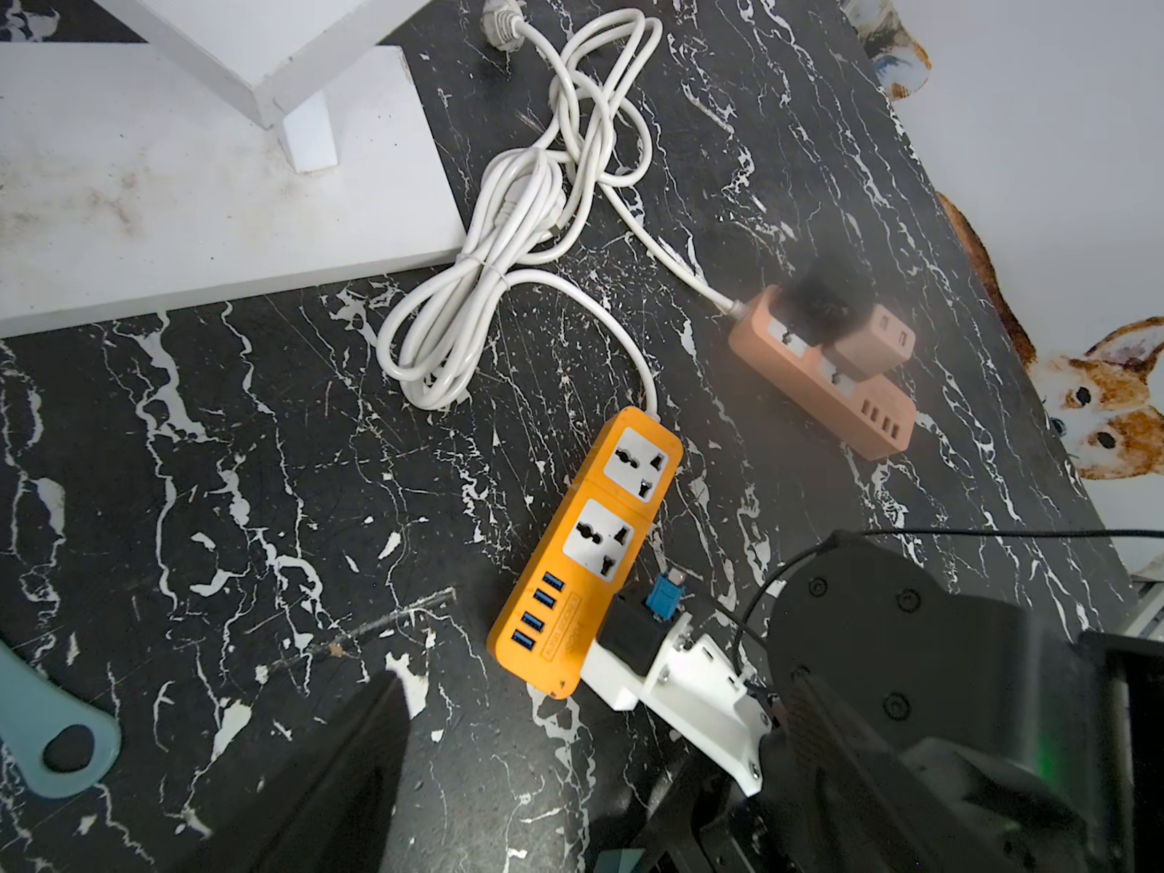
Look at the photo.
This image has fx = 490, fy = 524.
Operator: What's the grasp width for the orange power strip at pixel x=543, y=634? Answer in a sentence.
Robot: Side to side, the width of the orange power strip at pixel x=543, y=634 is about 2.0 in.
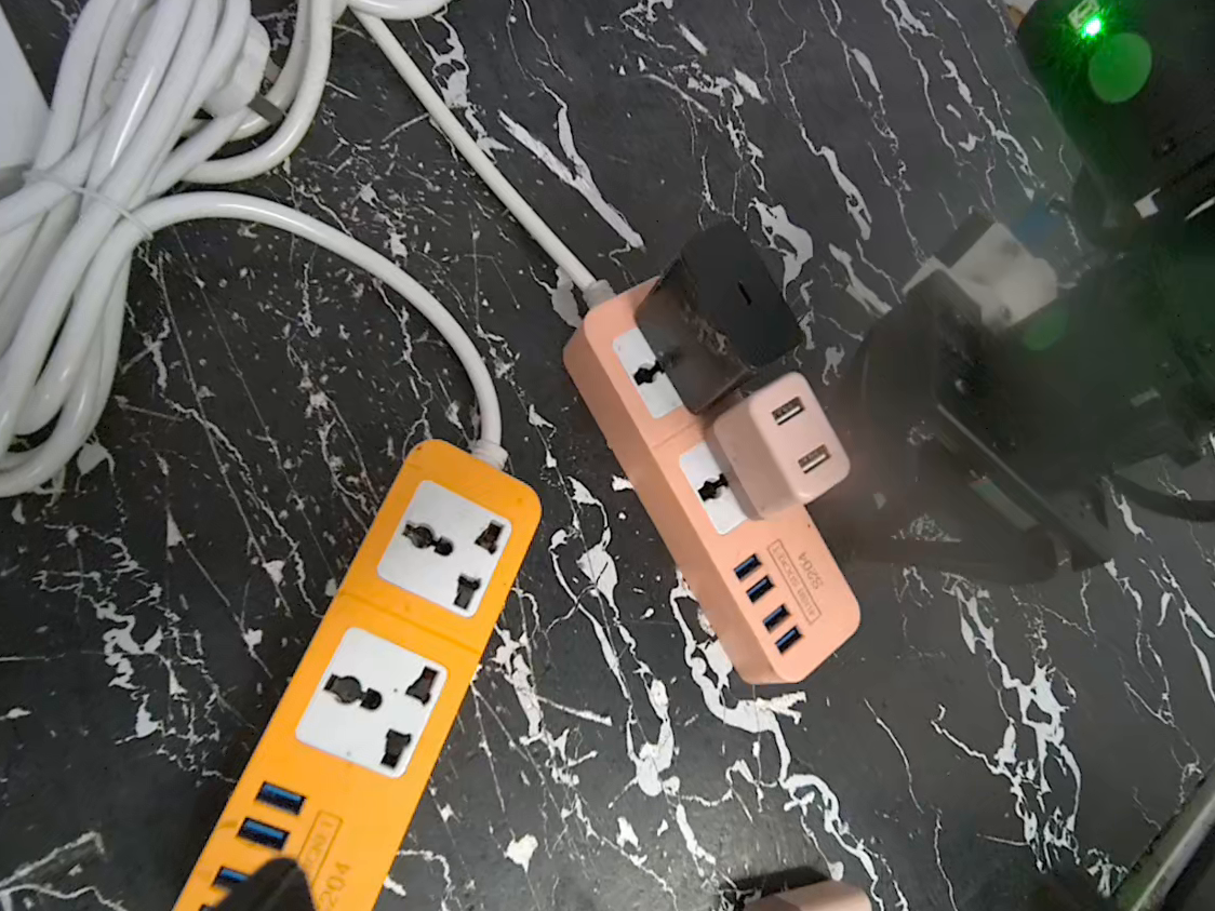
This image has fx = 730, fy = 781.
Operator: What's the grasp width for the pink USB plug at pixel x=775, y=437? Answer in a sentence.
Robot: Side to side, the width of the pink USB plug at pixel x=775, y=437 is about 1.5 in.
